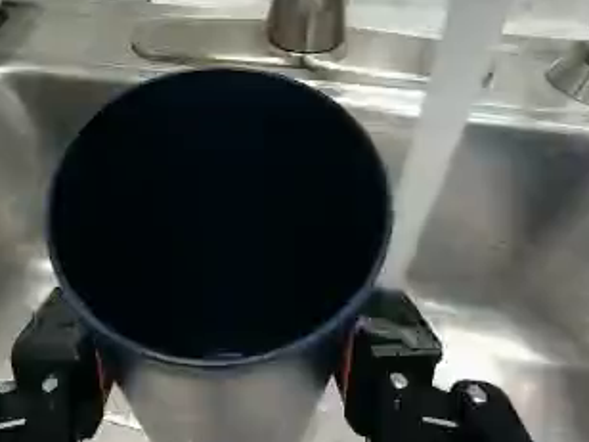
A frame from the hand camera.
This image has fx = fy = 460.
Question: How far away from the viewer does pixel (x=85, y=52) sit?
Answer: About 321 mm.

Question: Given pixel (x=6, y=178) and the cup at (x=213, y=222), return the one closer to the camera.
Answer: The cup at (x=213, y=222).

Question: How far does the camera sit from pixel (x=282, y=253)?
Answer: About 181 mm.

Question: Pixel (x=119, y=54) is how far from the camera?
Answer: About 322 mm.

